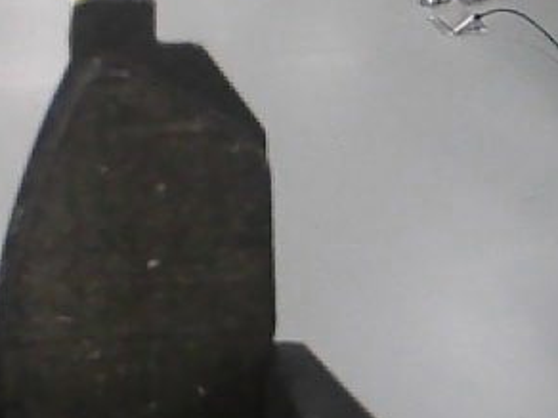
Input: Pixel (279, 359): more than 7 centimetres from the lens or not? Yes or no?
Output: yes
Input: How far is pixel (507, 417) from where the picture was taken? Give it in cm.
Output: 146.0
Input: Is pixel (12, 312) or is pixel (390, 60) the farther one from the camera?
Output: pixel (390, 60)
Input: Which of pixel (276, 41) and pixel (148, 159) is at the greater distance from the camera?
Output: pixel (276, 41)
Input: What depth would a depth sensor at the camera report for pixel (125, 209)? Give it in cm.
Output: 11.6
